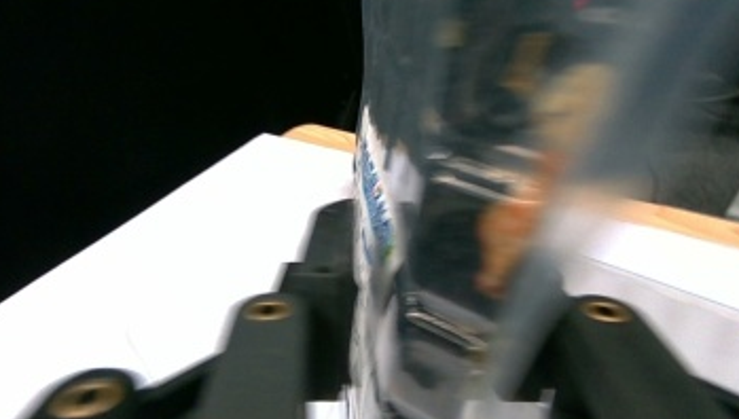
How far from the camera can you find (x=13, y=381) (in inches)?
12.05

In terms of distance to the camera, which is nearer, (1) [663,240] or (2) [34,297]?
(1) [663,240]

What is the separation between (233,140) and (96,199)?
12.00 inches

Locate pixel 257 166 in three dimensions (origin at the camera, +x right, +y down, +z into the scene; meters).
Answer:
(-0.115, -0.044, 0.474)

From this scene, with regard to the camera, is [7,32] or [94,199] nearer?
[7,32]

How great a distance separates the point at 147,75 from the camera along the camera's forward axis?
84.3 centimetres

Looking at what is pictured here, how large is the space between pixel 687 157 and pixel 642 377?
1.619 metres

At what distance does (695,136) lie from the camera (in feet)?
4.748

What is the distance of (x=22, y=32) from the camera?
0.690 meters

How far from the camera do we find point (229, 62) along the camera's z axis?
96.8 cm

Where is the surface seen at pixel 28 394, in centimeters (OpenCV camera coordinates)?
(-22.1, 12.0, 29.3)

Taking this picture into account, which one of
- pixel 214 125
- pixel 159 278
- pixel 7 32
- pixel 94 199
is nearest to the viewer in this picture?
pixel 159 278

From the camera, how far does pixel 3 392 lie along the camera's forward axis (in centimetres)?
30.0

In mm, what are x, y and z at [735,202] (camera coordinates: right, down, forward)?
(936, -19, 1166)

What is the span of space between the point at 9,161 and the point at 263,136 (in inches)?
18.81

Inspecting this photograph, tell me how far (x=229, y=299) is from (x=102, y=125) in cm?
64.3

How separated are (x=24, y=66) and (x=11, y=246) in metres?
0.286

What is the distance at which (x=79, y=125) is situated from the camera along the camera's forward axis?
0.776 m

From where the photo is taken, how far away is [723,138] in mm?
1410

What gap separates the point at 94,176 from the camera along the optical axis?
810 mm

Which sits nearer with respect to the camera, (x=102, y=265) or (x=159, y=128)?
(x=102, y=265)

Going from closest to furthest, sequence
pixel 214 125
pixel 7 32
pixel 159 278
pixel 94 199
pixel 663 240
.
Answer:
1. pixel 663 240
2. pixel 159 278
3. pixel 7 32
4. pixel 94 199
5. pixel 214 125

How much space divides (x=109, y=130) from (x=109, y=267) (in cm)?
52.0
